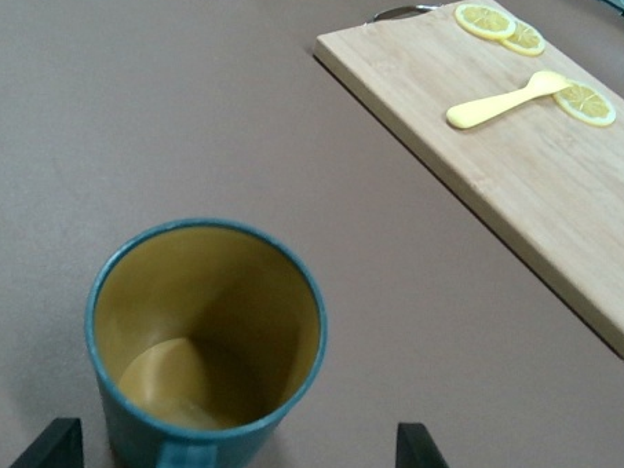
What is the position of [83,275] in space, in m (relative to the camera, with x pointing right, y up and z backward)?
(-0.123, -0.023, -0.278)

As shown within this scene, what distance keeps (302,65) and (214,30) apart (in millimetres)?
79

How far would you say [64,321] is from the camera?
26.0 centimetres

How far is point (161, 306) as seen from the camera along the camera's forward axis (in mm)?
236

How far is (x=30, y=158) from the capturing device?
0.315 m

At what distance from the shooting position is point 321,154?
0.385 m

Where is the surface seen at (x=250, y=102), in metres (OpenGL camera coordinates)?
(-0.047, 0.098, -0.399)

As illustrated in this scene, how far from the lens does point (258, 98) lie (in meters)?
0.405

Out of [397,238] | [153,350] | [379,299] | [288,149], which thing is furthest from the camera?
[288,149]

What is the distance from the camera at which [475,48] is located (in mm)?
502

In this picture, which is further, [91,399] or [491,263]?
[491,263]

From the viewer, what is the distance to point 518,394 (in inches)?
12.07

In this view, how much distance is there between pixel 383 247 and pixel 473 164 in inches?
4.11

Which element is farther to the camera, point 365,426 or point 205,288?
point 365,426

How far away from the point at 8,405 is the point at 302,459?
5.42 inches

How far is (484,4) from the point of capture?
1.832ft

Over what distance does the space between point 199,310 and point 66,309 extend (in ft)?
0.243

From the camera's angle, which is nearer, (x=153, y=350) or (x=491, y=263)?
(x=153, y=350)

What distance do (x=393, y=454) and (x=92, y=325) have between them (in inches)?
6.67

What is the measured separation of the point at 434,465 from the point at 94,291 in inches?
4.59

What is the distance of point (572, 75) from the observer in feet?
1.694

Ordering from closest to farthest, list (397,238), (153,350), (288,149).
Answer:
(153,350)
(397,238)
(288,149)

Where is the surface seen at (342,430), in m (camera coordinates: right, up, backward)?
(0.015, -0.098, -0.266)
